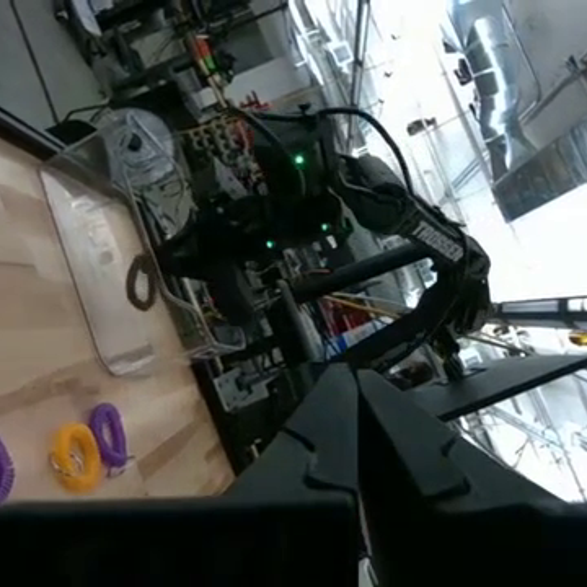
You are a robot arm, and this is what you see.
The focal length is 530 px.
Along the viewing direction, how far away is the orange keychain? No need to be exact. Say it as you would aloud. -> forty-four centimetres
how far left or right do the fingers have to go to be in line with the orange keychain
No need to be exact. Say it as you would aloud. -> twenty centimetres left
In the camera on the hand, the orange keychain is how much up or down from the gripper center line? No need to be exact. Say it as you would aloud. -> twenty-three centimetres down
